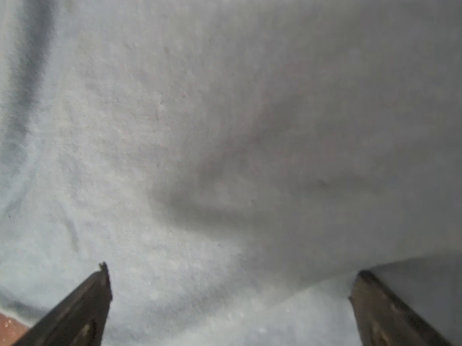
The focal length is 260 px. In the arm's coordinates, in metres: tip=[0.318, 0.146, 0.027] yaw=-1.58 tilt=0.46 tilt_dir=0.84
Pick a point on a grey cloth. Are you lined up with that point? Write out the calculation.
Grey cloth: pixel (249, 101)
Where the gripper would land: (239, 255)
Offset right in the image ≈ 0.004 m
Offset up in the image ≈ 0.061 m
Image right, in the arm's axes = (cos(yaw), sin(yaw)) = (cos(-1.58), sin(-1.58)) = (-0.009, -1.000)
Image up, in the arm's axes = (-sin(yaw), cos(yaw)) = (1.000, -0.009)
Move = offset right · image right + offset up · image up = 0.004 · (-0.009, -1.000) + 0.061 · (1.000, -0.009) = (0.061, -0.005) m
Target = tip + move = (0.318, 0.146) + (0.061, -0.005) = (0.379, 0.141) m
Length of the move = √(0.061² + (-0.005)²) = 0.061 m
Lined up (within 0.02 m)? 0.061 ≥ 0.02, so no
